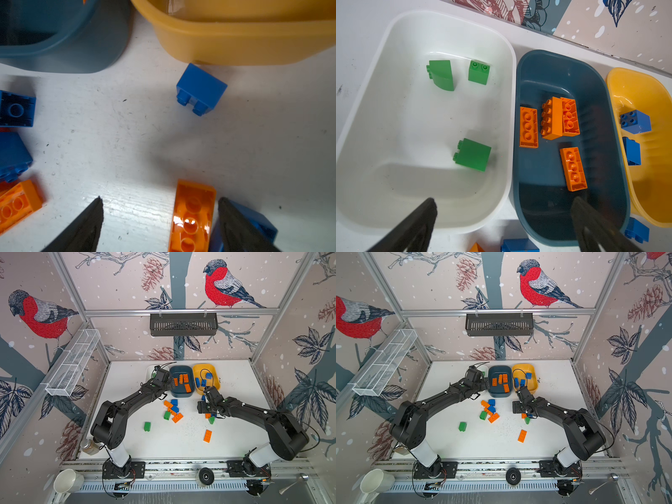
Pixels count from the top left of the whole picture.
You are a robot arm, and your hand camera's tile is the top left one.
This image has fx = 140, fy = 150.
(1) how to center the jaws on the yellow container at column 243, row 45? left or right, up or down, how much
Reply in plain English.
Solution: 1.9 inches right and 3.5 inches up in the end effector's frame.
(2) How far must I translate sideways so my jaws align with the blue lego at column 201, row 89? Reply in plain English.
Solution: Probably 1.2 inches right.
(3) how much sideways and how much vertical for the gripper to target the orange lego at column 193, row 216
Reply in plain English.
Solution: The move is 1.1 inches right and 1.2 inches down.
(4) Project the fingertip-to-blue lego at column 201, row 89 vector onto the approach axis: how long is it? Reply in plain English.
Solution: 1.6 inches more.
